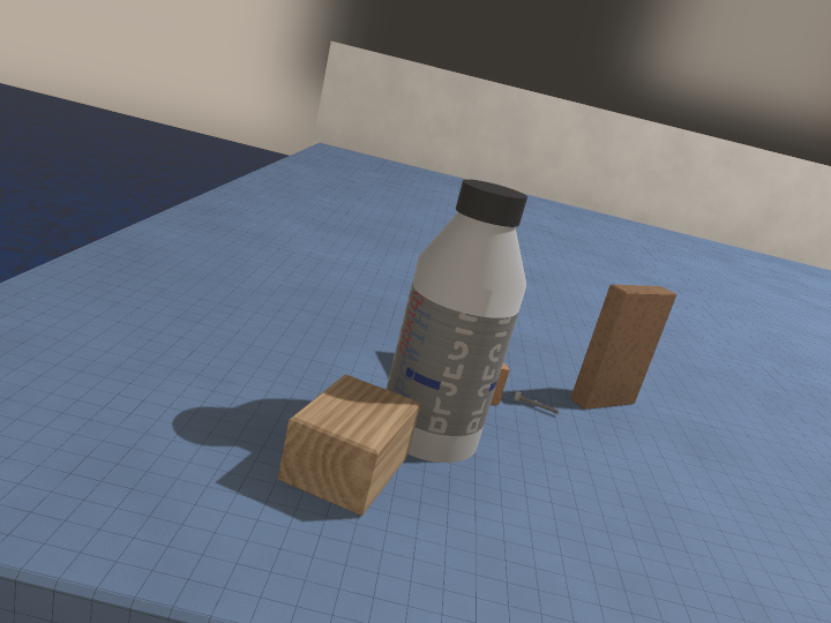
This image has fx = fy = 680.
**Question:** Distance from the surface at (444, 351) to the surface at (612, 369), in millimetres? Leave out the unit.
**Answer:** 155

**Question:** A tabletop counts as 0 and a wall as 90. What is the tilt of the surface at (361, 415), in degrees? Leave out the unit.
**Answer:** 0

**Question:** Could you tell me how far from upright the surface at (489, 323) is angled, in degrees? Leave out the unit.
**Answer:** 0

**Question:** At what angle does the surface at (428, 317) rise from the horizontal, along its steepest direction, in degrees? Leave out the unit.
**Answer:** 90

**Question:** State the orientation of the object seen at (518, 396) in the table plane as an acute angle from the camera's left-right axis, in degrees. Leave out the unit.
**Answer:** 23

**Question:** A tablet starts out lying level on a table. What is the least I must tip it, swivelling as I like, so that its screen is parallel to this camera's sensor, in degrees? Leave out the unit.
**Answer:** 70

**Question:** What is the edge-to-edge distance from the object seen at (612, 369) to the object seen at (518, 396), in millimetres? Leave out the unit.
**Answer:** 25

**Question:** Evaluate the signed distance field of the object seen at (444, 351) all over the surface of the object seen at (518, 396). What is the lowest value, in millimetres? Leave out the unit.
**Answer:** 53

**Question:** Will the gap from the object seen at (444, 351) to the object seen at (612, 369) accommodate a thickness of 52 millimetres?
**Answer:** Yes

